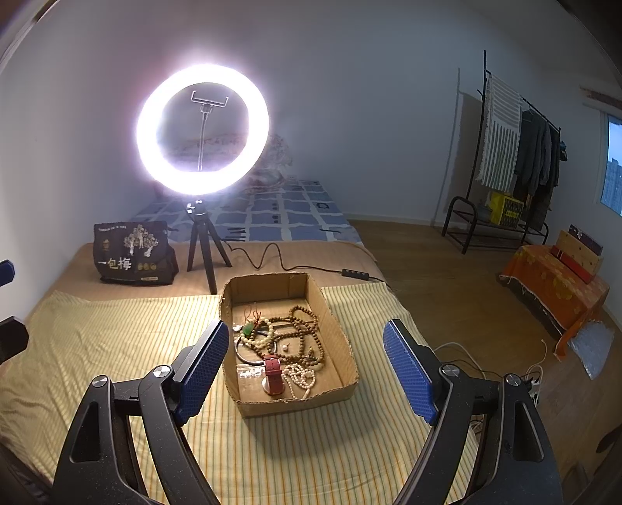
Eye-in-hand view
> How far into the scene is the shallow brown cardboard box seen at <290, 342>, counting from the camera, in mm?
399
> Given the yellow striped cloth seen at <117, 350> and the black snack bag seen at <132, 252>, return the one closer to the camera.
yellow striped cloth
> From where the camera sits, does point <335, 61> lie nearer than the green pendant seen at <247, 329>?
No.
